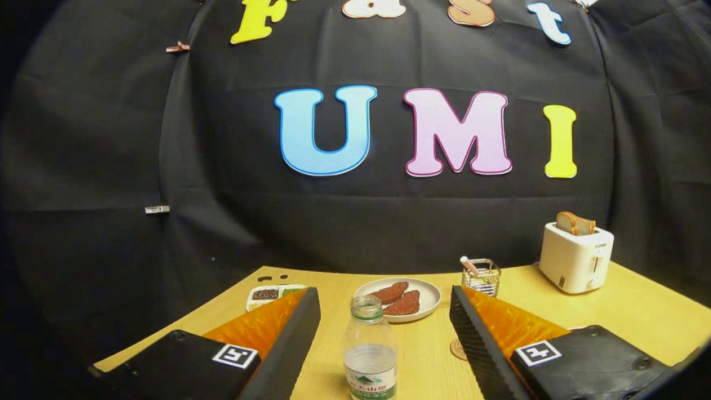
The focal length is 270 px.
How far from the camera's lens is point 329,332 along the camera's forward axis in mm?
439

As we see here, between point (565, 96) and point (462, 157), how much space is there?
54.2cm

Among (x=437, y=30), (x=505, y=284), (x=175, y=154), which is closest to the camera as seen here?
(x=505, y=284)

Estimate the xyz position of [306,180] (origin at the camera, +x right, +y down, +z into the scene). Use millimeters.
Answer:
(-145, -66, 777)

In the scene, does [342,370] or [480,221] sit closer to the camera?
[342,370]

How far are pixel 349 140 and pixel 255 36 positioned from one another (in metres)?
0.598

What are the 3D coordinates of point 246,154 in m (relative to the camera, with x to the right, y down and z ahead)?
(-0.345, -0.156, 0.785)

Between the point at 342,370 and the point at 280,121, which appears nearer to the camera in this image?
the point at 342,370

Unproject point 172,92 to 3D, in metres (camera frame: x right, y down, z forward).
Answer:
(-0.705, -0.431, 0.749)

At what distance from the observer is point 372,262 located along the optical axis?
78.8 cm

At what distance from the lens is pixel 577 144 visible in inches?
27.93

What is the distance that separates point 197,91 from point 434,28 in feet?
2.900

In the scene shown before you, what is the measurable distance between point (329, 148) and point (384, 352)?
639mm

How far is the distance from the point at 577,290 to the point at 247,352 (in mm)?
675

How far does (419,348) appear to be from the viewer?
37.6 cm

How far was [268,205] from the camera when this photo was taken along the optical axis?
2.602 ft

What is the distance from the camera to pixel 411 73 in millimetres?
726

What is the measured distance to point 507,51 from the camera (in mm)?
695

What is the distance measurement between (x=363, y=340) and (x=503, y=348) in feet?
0.664

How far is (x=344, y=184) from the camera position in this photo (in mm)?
770

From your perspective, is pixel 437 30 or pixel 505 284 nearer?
pixel 505 284

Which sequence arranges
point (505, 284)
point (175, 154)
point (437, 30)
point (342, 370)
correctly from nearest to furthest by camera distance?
point (342, 370) → point (505, 284) → point (437, 30) → point (175, 154)

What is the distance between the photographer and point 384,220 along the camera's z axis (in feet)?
2.531
